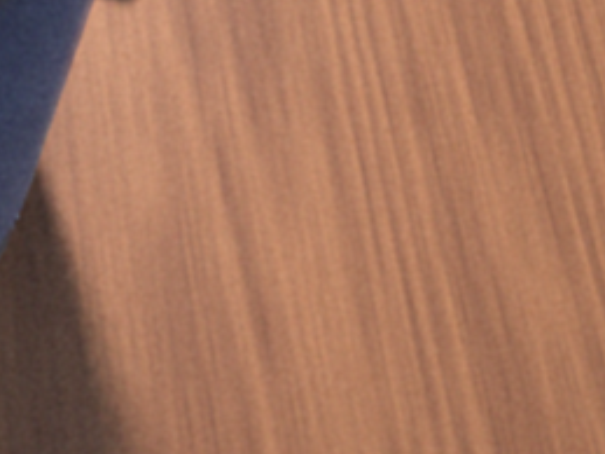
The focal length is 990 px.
Prompt: Work out how far the point at (150,125) is from the camera's viewpoint. (Unit: cm) Number only.
Response: 14.0

Prompt: Depth of the point at (547,291) from the viewer? (Unit: cm) Number only.
Response: 15.6

Prompt: Depth reading at the point at (155,235)? (Unit: cm) Number only.
Response: 13.5

Prompt: What depth does the camera see the point at (321,47) at? (Unit: cm) Number only.
Response: 15.3

